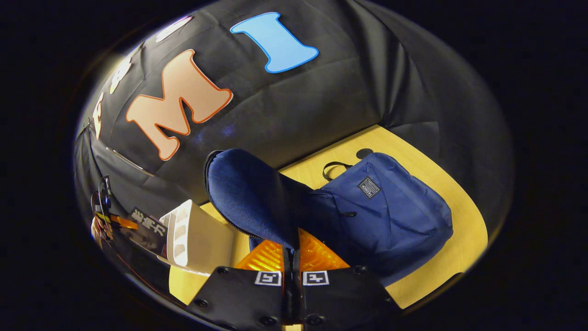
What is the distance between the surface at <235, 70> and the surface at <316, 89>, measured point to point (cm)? About 23.6 cm.
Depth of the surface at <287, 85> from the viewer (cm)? That's 34.3 cm.
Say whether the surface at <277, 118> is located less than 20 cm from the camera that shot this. No
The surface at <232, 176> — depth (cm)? 11.2 cm or so.
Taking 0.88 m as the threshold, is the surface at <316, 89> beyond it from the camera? No
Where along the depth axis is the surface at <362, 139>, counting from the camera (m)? It's 0.483 m away.
